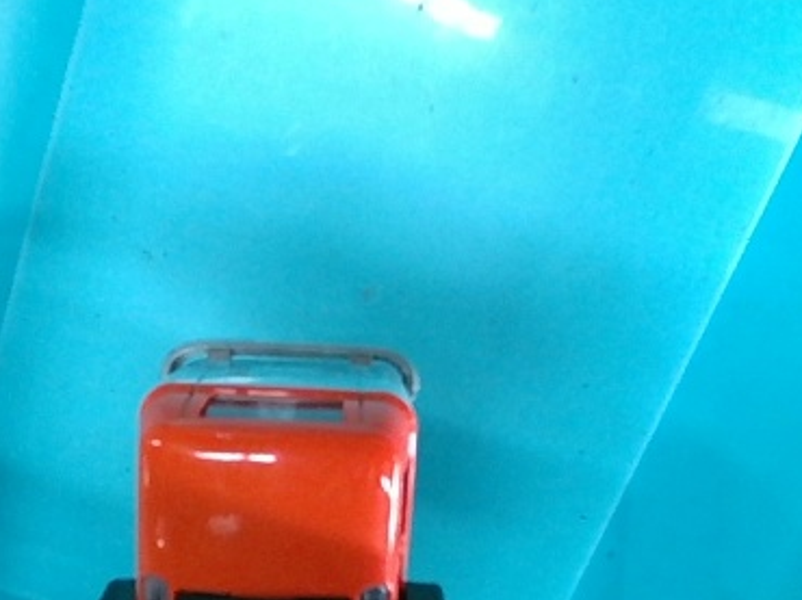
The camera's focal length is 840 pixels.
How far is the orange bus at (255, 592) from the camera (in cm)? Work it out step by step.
True size ≈ 4.2 cm
Edges: (139, 592), (399, 592)
Size in pixels = 399 - 139 = 260 px
Distance = focal length × true size / size in pixels = 840 × 4.2 / 260 = 13.6 cm
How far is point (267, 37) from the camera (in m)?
0.250
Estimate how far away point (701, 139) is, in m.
0.258
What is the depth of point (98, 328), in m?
0.275
